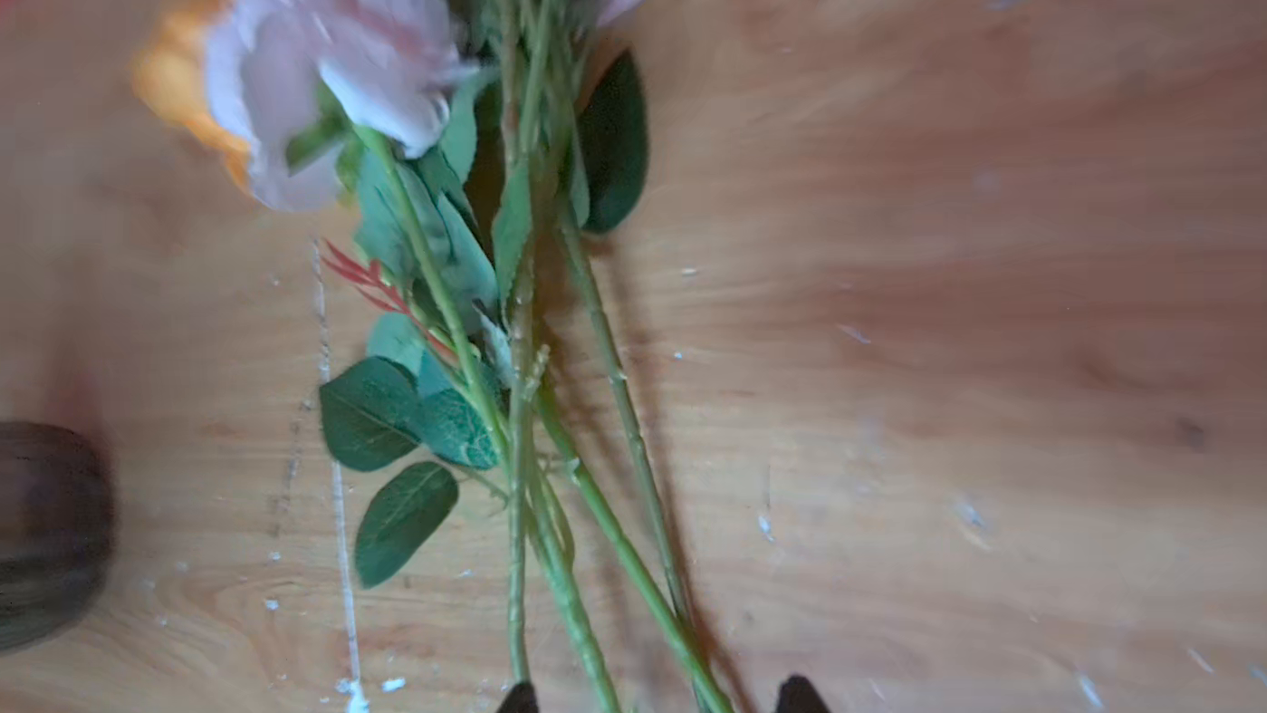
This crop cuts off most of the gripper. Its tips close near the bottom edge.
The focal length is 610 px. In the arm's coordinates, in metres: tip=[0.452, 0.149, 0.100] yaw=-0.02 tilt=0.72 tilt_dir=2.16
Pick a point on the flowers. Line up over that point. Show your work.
Flowers: at (524, 486)
Spot straight below the gripper: (783, 590)
Offset right in the image ≈ -0.070 m
Offset up in the image ≈ 0.025 m
Image right, in the arm's axes = (cos(yaw), sin(yaw)) = (cos(-0.02), sin(-0.02)) = (1.000, -0.020)
Image up, in the arm's axes = (-sin(yaw), cos(yaw)) = (0.020, 1.000)
Move = offset right × image right + offset up × image up = -0.070 × (1.000, -0.020) + 0.025 × (0.020, 1.000) = (-0.070, 0.026) m
Target = tip + move = (0.452, 0.149) + (-0.070, 0.026) = (0.382, 0.175) m
Length of the move = √((-0.070)² + 0.026²) = 0.075 m
Lined up already (within 0.02 m)? 0.075 ≥ 0.02, so no
